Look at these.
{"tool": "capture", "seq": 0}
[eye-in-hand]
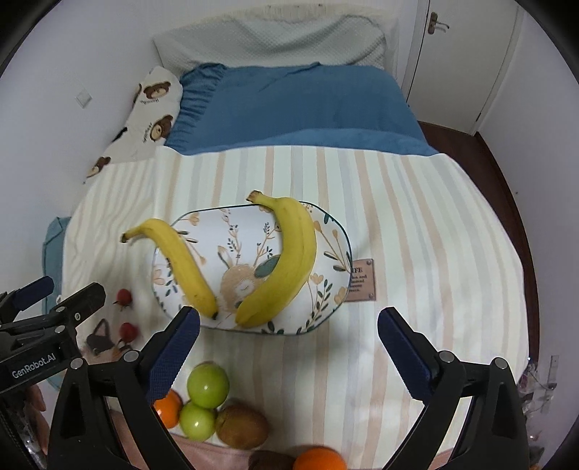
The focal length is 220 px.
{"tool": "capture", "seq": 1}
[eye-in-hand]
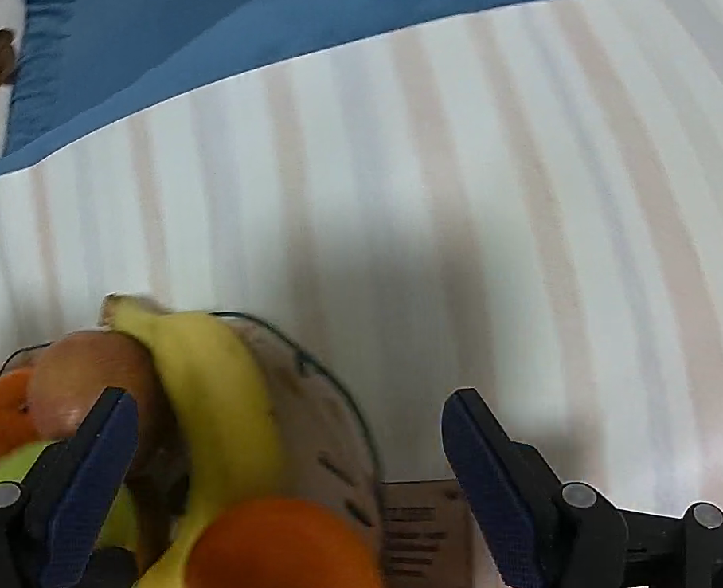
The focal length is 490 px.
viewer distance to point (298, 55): 221 millimeters
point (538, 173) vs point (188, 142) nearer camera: point (538, 173)
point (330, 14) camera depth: 223 millimeters
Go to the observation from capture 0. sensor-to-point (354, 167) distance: 315 millimeters
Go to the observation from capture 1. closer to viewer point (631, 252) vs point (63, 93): point (631, 252)
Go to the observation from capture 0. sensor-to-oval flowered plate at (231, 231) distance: 298 millimeters
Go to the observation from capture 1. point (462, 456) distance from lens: 104 millimeters
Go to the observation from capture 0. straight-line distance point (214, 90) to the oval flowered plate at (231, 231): 1134 millimeters
